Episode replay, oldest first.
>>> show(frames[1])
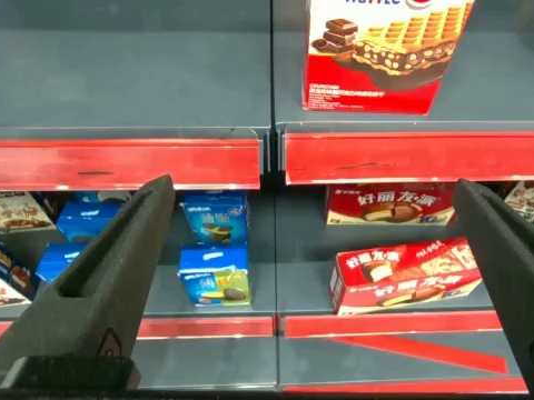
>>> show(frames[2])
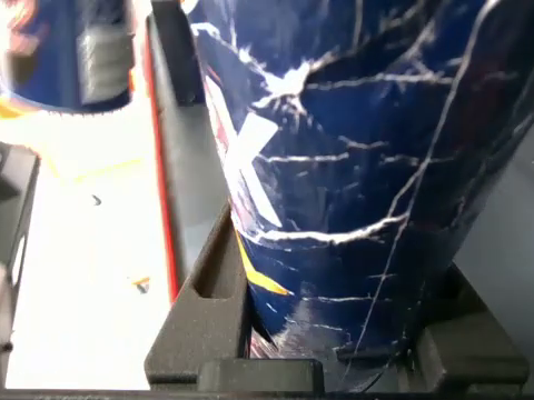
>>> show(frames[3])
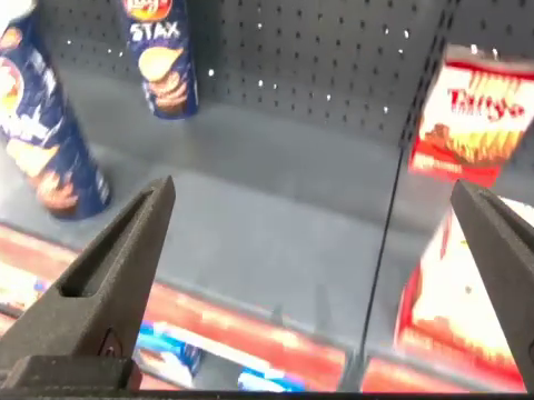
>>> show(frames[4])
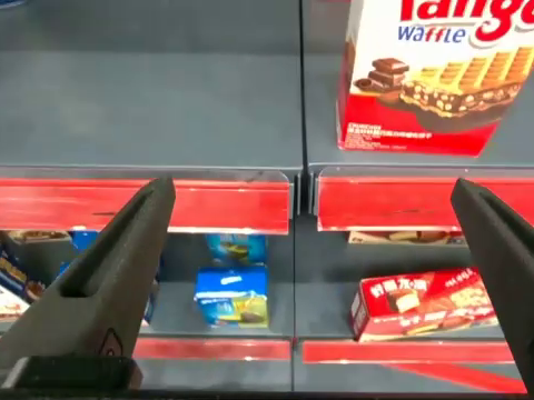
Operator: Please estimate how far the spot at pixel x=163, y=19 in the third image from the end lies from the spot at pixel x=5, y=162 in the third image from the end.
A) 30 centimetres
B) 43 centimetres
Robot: A) 30 centimetres
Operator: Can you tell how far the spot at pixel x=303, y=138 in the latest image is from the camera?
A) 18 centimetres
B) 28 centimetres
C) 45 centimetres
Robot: B) 28 centimetres
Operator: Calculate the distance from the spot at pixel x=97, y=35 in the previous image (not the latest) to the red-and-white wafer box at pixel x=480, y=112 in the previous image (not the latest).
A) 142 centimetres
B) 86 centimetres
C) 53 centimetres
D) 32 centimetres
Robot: C) 53 centimetres
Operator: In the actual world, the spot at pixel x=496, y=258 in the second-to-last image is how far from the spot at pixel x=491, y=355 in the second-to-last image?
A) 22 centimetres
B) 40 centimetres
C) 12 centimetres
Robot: A) 22 centimetres
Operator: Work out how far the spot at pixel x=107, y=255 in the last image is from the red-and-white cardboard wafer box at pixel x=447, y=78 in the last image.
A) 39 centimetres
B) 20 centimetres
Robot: B) 20 centimetres
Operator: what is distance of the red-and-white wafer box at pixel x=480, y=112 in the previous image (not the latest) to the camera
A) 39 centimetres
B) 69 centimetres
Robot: A) 39 centimetres
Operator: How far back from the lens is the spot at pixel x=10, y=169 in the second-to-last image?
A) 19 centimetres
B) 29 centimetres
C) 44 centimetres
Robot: C) 44 centimetres
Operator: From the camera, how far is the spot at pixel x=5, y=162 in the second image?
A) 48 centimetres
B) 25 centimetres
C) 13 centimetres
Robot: A) 48 centimetres
